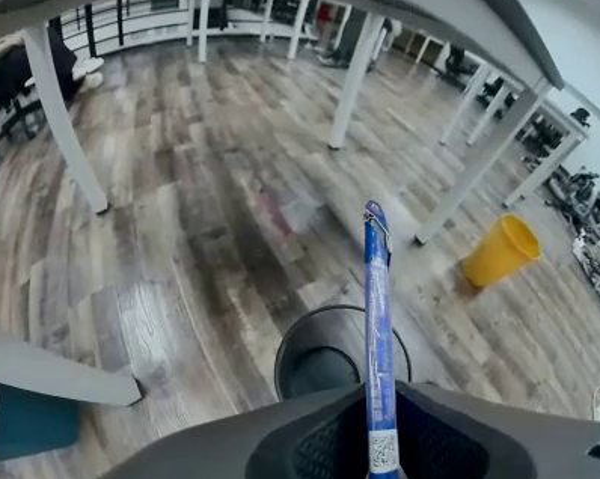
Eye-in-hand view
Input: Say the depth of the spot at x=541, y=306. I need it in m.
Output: 0.731
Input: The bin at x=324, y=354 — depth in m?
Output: 0.588
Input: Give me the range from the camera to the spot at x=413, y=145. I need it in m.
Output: 1.463
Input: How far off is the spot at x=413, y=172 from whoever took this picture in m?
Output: 1.233
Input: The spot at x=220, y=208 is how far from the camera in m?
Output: 0.901
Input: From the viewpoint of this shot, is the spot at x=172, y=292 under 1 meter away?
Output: yes
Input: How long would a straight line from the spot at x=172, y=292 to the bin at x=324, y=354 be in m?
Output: 0.486
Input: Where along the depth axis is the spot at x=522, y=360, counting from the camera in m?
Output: 0.564
